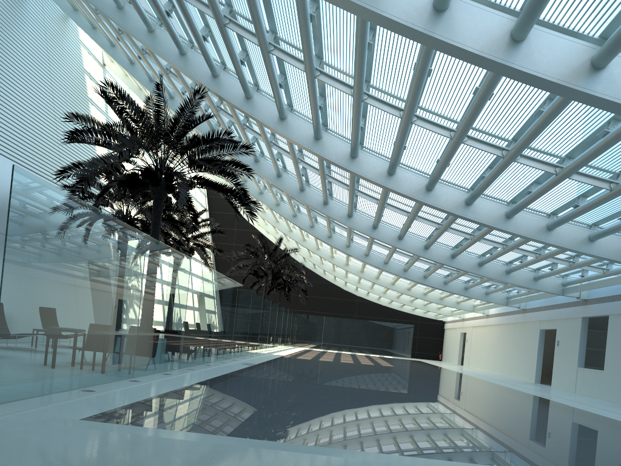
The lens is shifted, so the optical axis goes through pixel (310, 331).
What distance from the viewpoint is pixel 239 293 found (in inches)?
733

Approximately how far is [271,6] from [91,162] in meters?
5.36

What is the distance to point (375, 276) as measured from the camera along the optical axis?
30.4 m

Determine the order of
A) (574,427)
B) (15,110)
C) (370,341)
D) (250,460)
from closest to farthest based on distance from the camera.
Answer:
(250,460), (574,427), (15,110), (370,341)

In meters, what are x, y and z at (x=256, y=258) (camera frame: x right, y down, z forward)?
(-3.13, -4.22, 30.49)

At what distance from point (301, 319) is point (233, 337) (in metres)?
23.9

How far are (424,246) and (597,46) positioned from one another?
12239mm

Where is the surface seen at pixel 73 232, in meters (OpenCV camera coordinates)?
(-3.20, -1.33, 7.13)

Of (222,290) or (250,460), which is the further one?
(222,290)

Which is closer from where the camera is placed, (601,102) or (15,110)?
(601,102)

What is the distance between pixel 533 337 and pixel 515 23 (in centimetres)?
1862

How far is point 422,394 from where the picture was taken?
41.7 ft

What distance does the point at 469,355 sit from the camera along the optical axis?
1324 inches

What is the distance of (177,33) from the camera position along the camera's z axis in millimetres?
12639

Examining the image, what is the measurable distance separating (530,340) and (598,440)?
1591cm

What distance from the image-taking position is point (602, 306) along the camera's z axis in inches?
659

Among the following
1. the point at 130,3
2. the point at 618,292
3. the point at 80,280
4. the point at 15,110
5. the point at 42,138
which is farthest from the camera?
the point at 42,138

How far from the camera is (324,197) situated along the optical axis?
17.5 meters

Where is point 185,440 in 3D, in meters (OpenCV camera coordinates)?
(-1.19, 1.04, 5.01)

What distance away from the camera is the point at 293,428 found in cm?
645

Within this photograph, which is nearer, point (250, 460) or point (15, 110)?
point (250, 460)

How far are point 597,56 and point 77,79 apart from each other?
2223cm

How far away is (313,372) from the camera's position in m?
16.5
